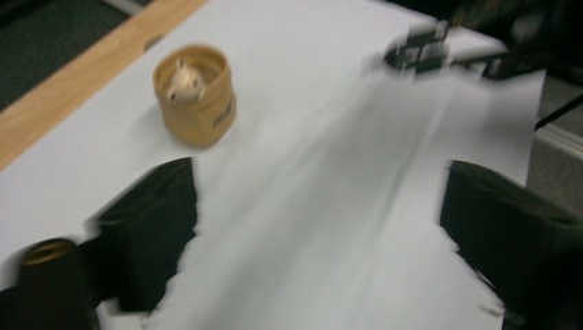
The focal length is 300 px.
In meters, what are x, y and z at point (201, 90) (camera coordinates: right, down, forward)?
(-0.081, -0.068, 0.268)

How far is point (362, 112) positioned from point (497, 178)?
307mm

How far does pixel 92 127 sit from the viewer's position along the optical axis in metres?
0.348

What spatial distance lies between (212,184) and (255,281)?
109mm

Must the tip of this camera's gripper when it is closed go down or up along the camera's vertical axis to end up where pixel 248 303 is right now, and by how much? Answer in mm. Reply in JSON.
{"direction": "down", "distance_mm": 113}

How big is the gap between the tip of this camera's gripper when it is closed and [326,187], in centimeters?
20.8

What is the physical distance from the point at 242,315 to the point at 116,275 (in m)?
0.220

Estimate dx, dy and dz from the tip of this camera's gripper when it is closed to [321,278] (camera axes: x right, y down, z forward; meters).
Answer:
(0.017, 0.096, 0.159)

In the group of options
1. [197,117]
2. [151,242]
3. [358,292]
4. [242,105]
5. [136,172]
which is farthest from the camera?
[242,105]

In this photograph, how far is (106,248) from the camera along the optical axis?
0.060 m

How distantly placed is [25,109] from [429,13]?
24.49 inches

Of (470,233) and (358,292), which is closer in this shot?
(470,233)

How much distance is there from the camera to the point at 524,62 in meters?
0.188

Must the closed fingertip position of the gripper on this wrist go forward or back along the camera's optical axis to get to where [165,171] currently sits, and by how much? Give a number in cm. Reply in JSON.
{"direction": "back", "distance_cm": 3.1}

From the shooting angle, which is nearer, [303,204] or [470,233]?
[470,233]

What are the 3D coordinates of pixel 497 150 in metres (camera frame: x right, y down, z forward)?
(0.244, -0.018, 0.352)

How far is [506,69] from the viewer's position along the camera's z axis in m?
0.193

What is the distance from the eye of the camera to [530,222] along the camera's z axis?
6.0 cm

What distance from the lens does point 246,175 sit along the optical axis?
1.060 feet

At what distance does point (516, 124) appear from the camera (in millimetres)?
374

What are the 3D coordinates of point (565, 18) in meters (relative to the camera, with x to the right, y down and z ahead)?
(0.160, -0.086, 0.174)

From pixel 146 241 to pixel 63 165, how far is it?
13.18 inches

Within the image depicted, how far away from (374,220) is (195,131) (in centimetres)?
20.5

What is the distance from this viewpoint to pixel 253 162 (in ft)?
1.087

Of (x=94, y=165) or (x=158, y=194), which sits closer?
(x=158, y=194)

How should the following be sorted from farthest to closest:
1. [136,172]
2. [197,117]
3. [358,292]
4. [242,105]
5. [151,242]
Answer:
[242,105]
[136,172]
[197,117]
[358,292]
[151,242]

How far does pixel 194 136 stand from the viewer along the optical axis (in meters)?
0.316
